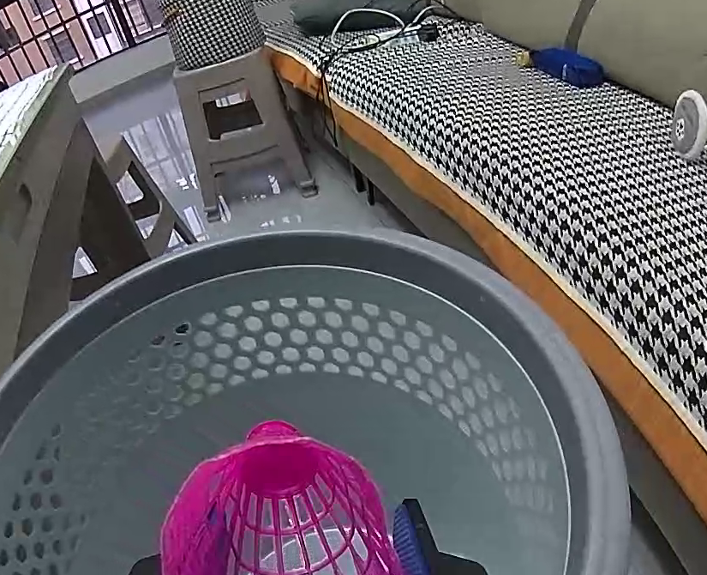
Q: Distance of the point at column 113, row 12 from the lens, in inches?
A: 124.6
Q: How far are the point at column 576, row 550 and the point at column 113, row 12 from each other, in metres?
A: 4.090
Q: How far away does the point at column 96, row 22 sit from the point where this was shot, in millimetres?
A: 3169
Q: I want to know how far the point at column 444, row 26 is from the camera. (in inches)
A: 56.3
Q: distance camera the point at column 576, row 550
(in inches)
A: 4.8
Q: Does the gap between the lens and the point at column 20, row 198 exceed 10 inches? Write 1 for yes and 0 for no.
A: 1
